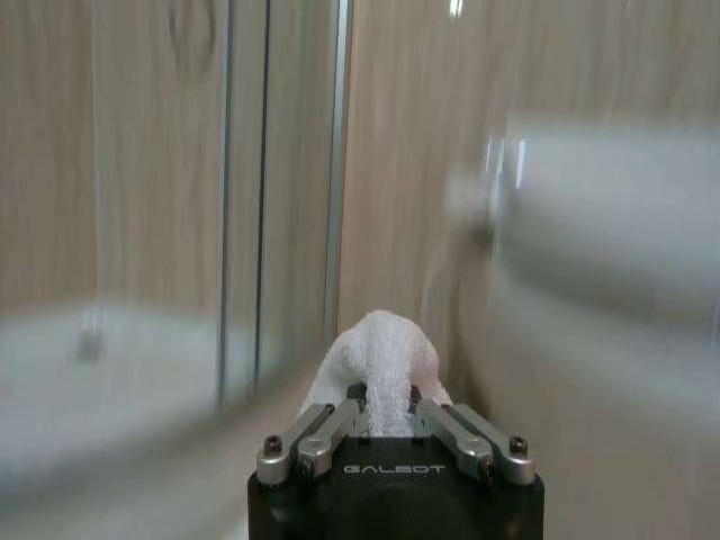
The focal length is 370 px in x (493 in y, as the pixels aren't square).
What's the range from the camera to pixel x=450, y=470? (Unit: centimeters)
Approx. 12.8cm.

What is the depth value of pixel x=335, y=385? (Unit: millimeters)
Approx. 214mm.

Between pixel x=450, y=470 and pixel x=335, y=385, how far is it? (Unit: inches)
Approx. 3.8in.

